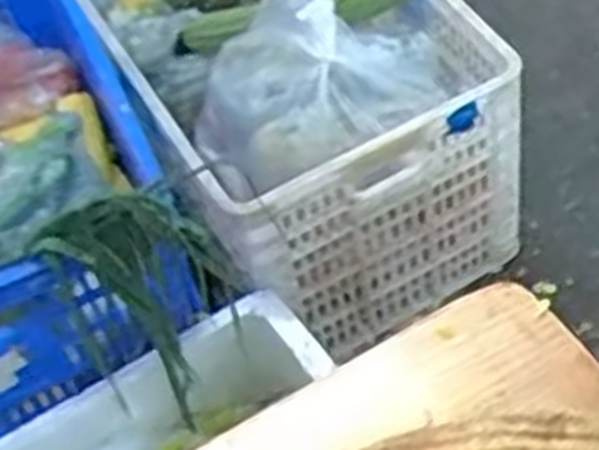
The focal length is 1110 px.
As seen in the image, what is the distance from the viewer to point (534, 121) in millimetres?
1646

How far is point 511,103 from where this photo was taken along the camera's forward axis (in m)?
1.295

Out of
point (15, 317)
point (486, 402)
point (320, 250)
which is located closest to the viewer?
point (486, 402)

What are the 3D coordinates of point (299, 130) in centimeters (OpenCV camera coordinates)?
(0.1, -10.9, 128.8)

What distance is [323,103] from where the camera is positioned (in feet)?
4.223

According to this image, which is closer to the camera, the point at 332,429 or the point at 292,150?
the point at 332,429

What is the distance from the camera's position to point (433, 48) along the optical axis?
1444 mm

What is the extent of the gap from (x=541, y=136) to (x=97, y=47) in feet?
2.133

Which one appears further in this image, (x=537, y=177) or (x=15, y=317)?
(x=537, y=177)

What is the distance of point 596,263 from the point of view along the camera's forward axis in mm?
1503

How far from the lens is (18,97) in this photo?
5.096 ft

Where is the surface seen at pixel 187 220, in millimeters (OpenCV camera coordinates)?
(-112, -5, 1139)

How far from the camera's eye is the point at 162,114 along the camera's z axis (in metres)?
1.425

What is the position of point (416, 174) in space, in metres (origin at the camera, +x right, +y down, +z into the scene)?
(0.138, -0.060, 1.301)

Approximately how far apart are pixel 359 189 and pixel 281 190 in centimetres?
10.3

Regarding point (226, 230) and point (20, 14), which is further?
point (20, 14)

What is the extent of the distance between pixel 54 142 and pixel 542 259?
66.0cm

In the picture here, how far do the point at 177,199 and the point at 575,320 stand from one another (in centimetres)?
59.5

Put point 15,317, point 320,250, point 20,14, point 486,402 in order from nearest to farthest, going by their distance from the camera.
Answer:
point 486,402
point 15,317
point 320,250
point 20,14

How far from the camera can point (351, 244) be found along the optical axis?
1328mm

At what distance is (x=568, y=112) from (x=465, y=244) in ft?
1.134

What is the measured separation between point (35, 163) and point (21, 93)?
254 mm

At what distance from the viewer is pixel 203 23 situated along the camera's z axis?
1473mm
